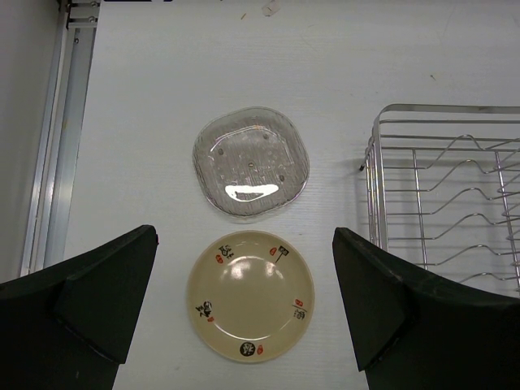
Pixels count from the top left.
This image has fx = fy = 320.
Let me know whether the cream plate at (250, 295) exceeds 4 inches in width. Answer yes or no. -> Yes.
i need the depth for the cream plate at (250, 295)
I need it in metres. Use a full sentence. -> The cream plate at (250, 295) is at a depth of 0.389 metres.
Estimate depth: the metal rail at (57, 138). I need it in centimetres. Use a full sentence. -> The metal rail at (57, 138) is at a depth of 47.3 centimetres.
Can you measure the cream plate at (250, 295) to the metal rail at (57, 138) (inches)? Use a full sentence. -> Measured point to point, the cream plate at (250, 295) and the metal rail at (57, 138) are 14.4 inches apart.
